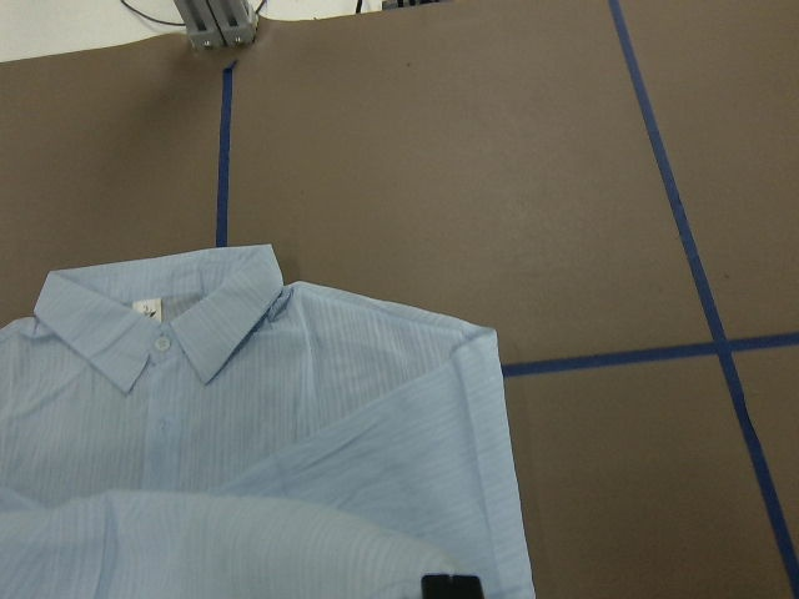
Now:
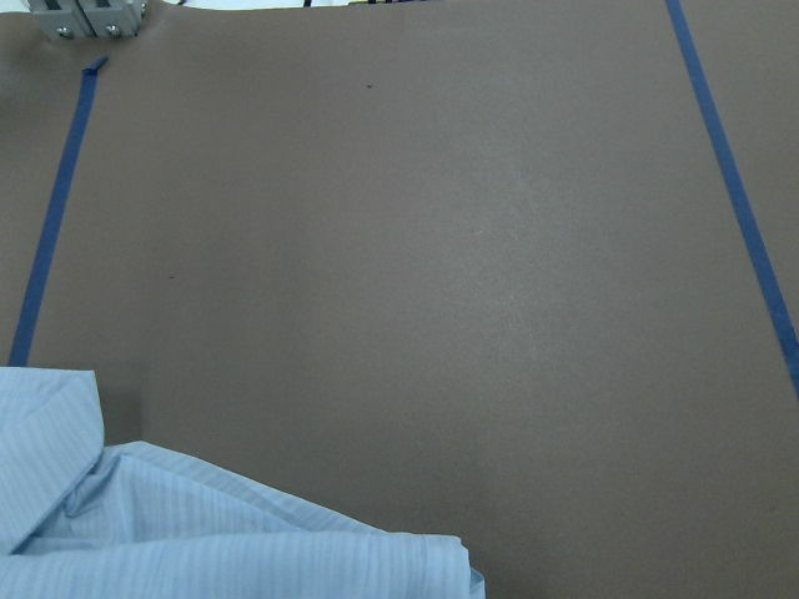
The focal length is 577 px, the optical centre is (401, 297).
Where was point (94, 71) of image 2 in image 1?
[229, 70]
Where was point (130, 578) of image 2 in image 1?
[309, 345]
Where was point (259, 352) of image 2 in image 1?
[361, 230]
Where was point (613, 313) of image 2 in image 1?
[569, 193]
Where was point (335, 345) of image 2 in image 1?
[405, 223]
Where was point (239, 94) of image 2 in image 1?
[325, 77]
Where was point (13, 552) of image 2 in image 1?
[243, 339]
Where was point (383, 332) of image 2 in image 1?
[433, 214]
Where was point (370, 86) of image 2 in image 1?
[409, 65]
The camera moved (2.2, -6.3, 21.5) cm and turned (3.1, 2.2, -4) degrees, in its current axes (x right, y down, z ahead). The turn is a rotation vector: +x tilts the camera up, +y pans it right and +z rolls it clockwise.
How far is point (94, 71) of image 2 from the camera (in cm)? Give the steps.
Match in image 1: (229, 70)
Lens distortion: small
Without the rotation = (229, 70) rotated by (-3.1, -2.2, 4) degrees = (223, 91)
Parallax in x = 223 - 94 = 129 px
Pixels from centre = 223 - 401 = -178 px
Depth = (focal length × move right - pixels from centre × move ahead) / parallax = (577 × 2.2 - (-178) × 21.5) / 129 = (1269.4 - (-3827)) / 129 = 5096.4 / 129 = 39.5 cm
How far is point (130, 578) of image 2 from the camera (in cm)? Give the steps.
Match in image 1: (309, 345)
Lens distortion: small
Without the rotation = (309, 345) rotated by (-3.1, -2.2, 4) degrees = (281, 370)
Parallax in y = 370 - 578 = -208 px
Pixels from centre = 370 - 297 = 73 px
Depth = (focal length × move down - pixels from centre × move ahead) / parallax = (577 × (-6.3) - 73 × 21.5) / (-208) = (-3635.1 - 1569.5) / (-208) = -5204.6 / (-208) = 25.0 cm
